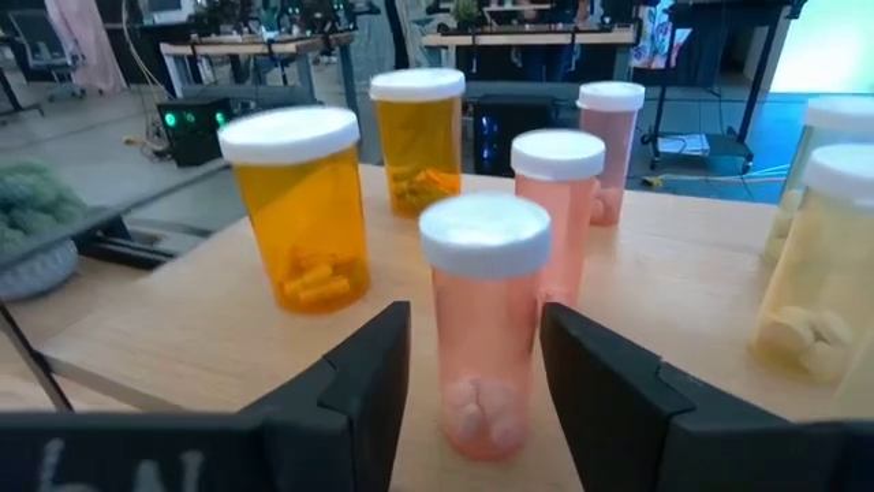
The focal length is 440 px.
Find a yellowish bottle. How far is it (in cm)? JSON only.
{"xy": [290, 148], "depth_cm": 13.5}
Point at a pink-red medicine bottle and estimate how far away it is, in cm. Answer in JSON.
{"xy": [611, 100], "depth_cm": 18.6}
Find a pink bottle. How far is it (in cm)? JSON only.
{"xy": [484, 230], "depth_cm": 8.9}
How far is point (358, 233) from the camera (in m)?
0.166
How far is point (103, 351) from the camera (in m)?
0.150
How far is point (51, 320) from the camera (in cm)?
40.8
